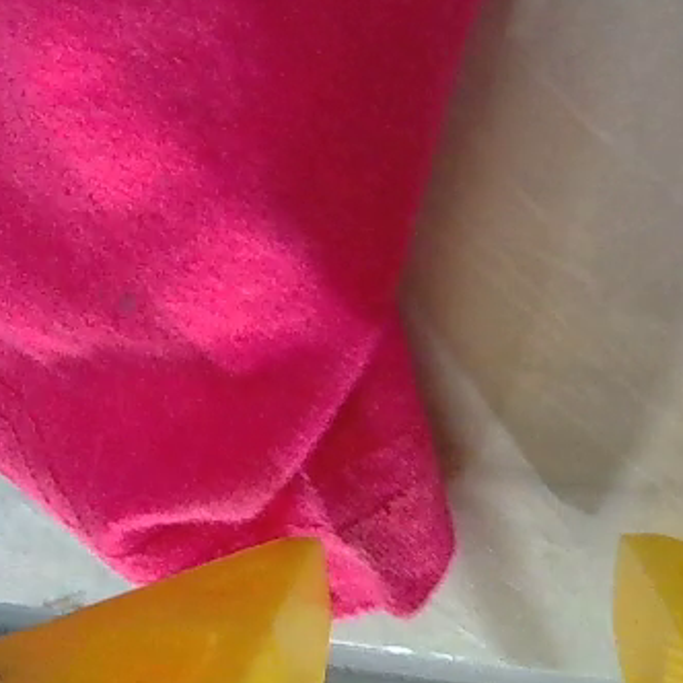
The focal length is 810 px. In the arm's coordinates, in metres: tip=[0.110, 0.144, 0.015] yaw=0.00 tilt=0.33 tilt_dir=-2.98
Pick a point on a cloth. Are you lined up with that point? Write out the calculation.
Cloth: pixel (138, 23)
Spot straight below the gripper: (493, 515)
Gap right in the image ≈ -0.034 m
Gap up in the image ≈ 0.060 m
Image right, in the arm's axes = (cos(yaw), sin(yaw)) = (cos(0.00), sin(0.00)) = (1.000, 0.000)
Image up, in the arm's axes = (-sin(yaw), cos(yaw)) = (0.000, 1.000)
Move = gap right × image right + gap up × image up = -0.034 × (1.000, 0.000) + 0.060 × (0.000, 1.000) = (-0.034, 0.060) m
New position = tip + move = (0.110, 0.144) + (-0.034, 0.060) = (0.076, 0.204) m
Length of the move = √((-0.034)² + 0.060²) = 0.069 m
Lined up (within 0.02 m)? 0.069 ≥ 0.02, so no
